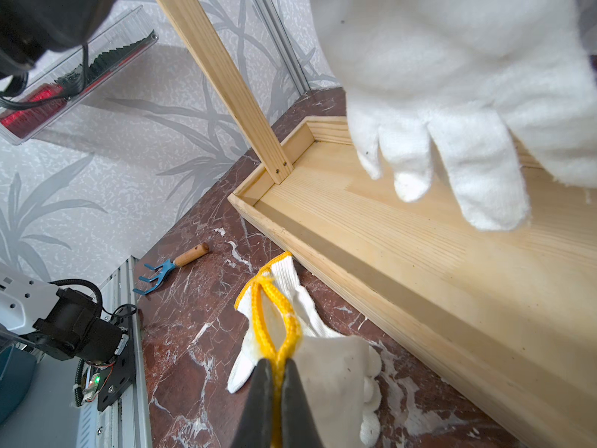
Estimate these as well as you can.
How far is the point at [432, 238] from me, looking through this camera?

About 0.293m.

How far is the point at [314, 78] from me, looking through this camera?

About 0.784m.

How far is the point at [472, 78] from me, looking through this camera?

About 0.131m.

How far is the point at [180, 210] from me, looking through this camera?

About 0.735m.

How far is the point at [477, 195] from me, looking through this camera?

About 0.161m.

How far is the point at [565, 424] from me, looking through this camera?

About 0.146m.

